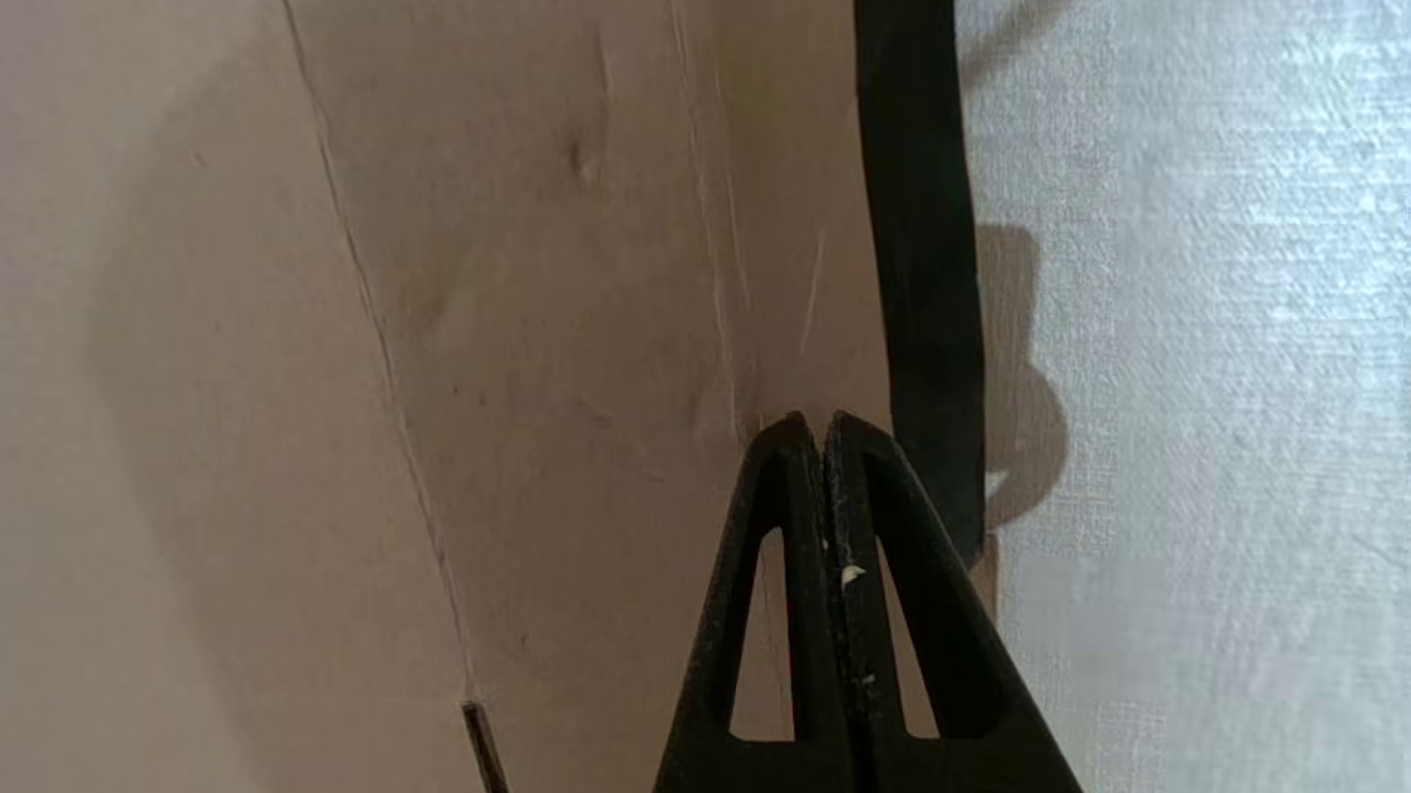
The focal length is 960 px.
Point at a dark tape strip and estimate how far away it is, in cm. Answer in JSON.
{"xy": [920, 237], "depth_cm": 19.9}
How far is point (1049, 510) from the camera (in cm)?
23.3
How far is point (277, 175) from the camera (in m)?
0.22
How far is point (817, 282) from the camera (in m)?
0.20
